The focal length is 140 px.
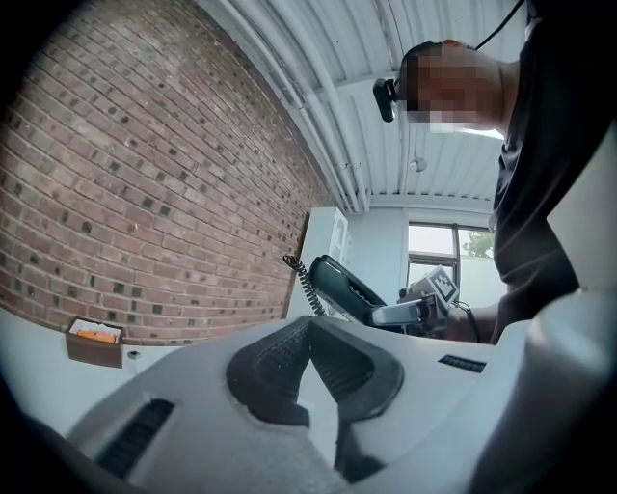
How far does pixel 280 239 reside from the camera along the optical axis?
114.4 cm

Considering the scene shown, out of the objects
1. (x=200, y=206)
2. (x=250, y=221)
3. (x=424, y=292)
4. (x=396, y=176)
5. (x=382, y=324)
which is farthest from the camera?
(x=396, y=176)

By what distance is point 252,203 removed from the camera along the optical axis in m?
0.877

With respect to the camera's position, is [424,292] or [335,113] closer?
[424,292]

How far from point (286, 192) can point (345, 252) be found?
104.1 cm

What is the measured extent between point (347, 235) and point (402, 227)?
1150 millimetres

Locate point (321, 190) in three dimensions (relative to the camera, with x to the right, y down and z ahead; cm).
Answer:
(17.4, -67.4, 177.0)

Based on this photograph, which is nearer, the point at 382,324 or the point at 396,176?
the point at 382,324

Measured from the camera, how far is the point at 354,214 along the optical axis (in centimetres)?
254.7

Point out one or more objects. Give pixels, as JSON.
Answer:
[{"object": "handset", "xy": [340, 283]}]

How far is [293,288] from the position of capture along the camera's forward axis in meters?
1.241

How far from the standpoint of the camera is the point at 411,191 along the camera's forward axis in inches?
83.51

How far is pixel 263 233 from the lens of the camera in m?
0.989

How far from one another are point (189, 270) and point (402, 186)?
279.3 cm

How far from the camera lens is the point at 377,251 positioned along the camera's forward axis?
7.159ft

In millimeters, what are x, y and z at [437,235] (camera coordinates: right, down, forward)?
(2313, -143, 2102)

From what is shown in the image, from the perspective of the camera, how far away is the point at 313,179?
157.0cm

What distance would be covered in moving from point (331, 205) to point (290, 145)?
1106mm
